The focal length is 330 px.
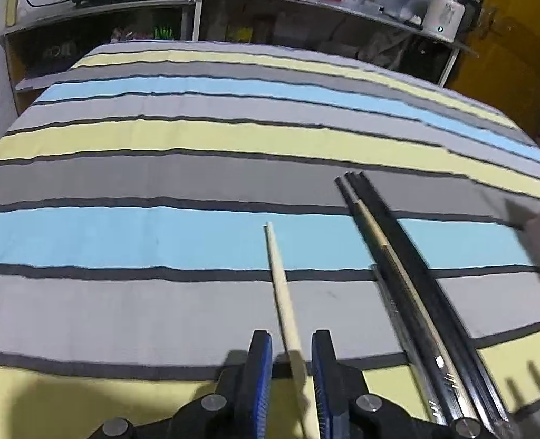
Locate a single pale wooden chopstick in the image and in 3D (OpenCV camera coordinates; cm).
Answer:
(283,294), at (0.6, 3.7, 15.7)

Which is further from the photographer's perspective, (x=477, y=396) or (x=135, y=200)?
(x=135, y=200)

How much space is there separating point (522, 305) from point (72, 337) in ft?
0.914

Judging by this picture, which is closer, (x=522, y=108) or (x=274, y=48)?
(x=274, y=48)

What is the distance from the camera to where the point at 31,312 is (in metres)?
0.126

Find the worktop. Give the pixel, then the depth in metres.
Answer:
(140, 183), 0.198 metres

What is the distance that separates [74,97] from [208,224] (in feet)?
0.752

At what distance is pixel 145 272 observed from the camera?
155 millimetres

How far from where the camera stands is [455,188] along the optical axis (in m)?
0.252

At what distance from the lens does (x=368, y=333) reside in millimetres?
149

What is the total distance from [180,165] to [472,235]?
222mm

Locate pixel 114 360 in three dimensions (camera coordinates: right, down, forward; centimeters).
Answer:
(-7.0, 6.0, 12.1)

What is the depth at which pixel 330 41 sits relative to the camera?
1.296 metres

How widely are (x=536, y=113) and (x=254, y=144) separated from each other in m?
2.030

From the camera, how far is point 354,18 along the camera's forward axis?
122.6 centimetres

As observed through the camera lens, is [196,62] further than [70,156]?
Yes

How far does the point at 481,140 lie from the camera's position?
35.9cm

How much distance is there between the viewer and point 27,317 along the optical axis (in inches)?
4.86

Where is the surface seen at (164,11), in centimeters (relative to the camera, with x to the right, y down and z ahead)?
(-36.4, -70.6, 88.6)
